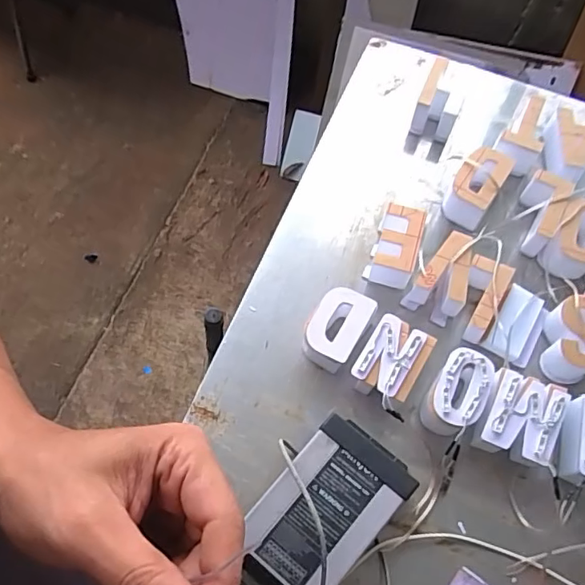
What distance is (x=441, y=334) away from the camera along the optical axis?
0.628 metres

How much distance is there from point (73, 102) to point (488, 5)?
1.287 metres

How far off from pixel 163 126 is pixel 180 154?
5.44 inches

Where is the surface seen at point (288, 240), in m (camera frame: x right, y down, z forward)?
(-0.006, -0.059, 0.674)

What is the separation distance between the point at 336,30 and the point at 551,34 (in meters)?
0.534

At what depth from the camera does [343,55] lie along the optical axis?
1.531m

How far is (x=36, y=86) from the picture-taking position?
75.28 inches

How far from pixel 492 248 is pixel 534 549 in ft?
1.154

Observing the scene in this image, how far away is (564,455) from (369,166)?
17.28 inches

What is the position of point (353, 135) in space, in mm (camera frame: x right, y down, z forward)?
(84, -208, 778)

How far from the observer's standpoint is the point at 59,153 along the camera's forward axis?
1.761 m

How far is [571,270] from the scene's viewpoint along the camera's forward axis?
0.647 metres

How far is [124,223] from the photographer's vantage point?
1.603m

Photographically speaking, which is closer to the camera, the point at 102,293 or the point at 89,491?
the point at 89,491

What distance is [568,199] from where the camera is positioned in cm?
65.1

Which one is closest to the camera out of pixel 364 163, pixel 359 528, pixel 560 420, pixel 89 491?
pixel 89 491

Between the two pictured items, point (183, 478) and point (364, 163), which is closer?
point (183, 478)

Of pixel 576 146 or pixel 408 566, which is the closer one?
pixel 408 566

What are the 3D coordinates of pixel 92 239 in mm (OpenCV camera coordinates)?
(-580, -143, 1566)

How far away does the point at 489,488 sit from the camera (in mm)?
548

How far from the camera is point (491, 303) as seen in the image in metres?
0.594

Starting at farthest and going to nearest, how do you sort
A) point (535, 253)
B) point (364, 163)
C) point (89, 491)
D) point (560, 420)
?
1. point (364, 163)
2. point (535, 253)
3. point (560, 420)
4. point (89, 491)

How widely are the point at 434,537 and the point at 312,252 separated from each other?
35.8cm
